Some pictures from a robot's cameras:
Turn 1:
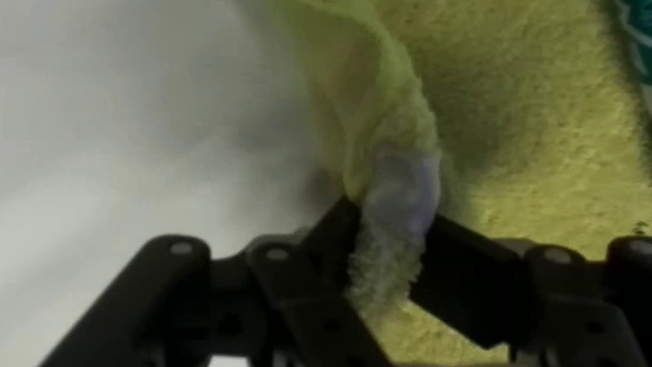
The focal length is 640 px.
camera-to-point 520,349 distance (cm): 10
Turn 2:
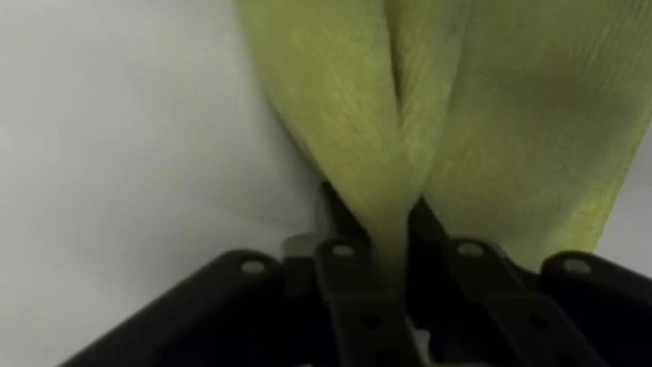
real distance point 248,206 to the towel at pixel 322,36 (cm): 5
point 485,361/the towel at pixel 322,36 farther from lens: towel at pixel 322,36
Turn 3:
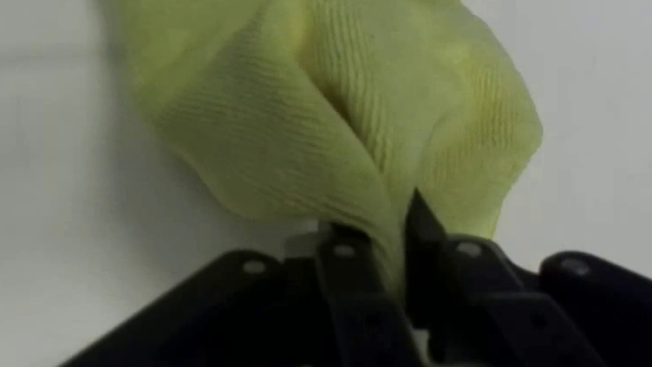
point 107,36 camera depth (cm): 26
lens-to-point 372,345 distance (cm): 10
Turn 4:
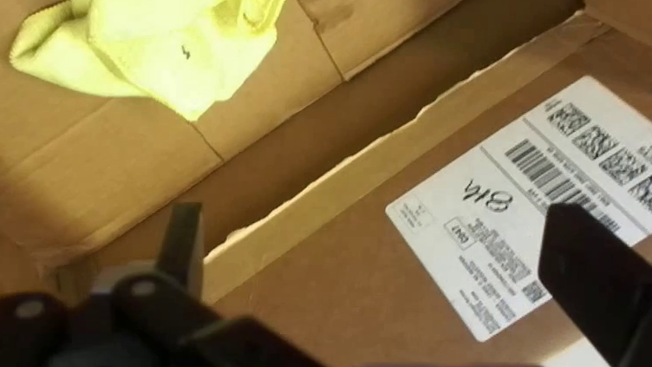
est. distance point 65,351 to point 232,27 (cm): 33
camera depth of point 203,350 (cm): 9
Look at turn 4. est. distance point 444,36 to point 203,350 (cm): 45
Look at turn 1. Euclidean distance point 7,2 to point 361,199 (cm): 10
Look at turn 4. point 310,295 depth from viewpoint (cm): 42
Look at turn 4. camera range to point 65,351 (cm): 10
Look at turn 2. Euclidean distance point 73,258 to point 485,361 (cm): 12
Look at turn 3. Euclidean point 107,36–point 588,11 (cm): 26
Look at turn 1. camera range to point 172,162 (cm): 17
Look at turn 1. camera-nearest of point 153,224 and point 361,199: point 361,199
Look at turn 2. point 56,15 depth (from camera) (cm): 16
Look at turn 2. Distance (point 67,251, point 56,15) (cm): 7
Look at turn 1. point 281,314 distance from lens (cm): 10
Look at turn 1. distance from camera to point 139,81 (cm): 17
